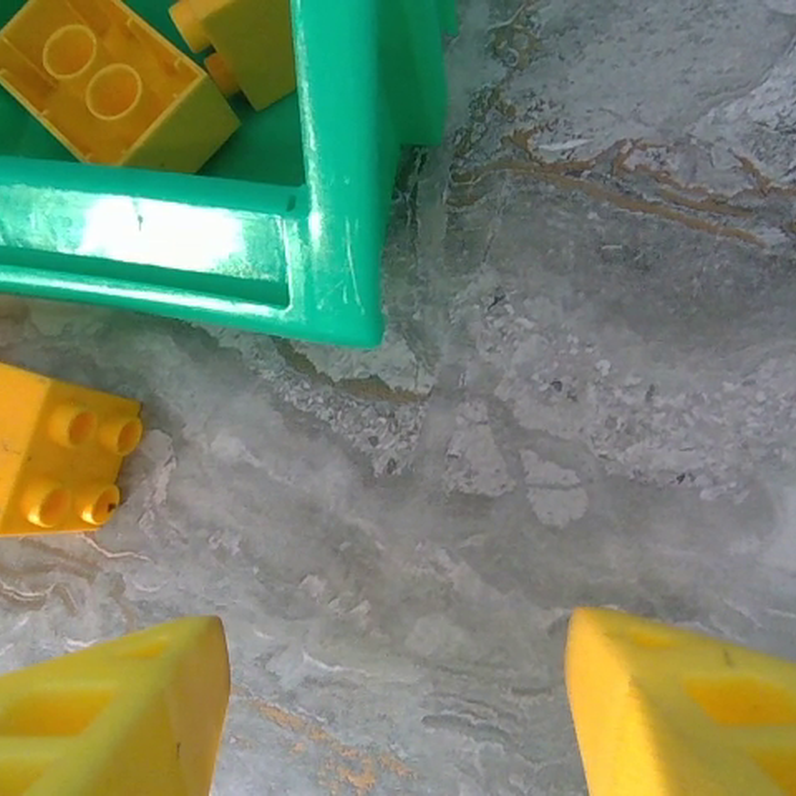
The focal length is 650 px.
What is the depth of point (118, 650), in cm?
7.9
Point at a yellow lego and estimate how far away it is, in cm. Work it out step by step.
Location: (125, 100)
Edges: (61, 140), (159, 36)
Size in the image = √((159 − 61)² + (140 − 36)²) = 143 px
Physical size ≈ 3.1 cm
Distance = focal length × physical size ÷ size in the image = 650 × 3.1 ÷ 143 = 14.1 cm
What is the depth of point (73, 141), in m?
0.14
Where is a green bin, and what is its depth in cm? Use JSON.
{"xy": [264, 241], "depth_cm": 10.9}
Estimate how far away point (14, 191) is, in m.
0.12
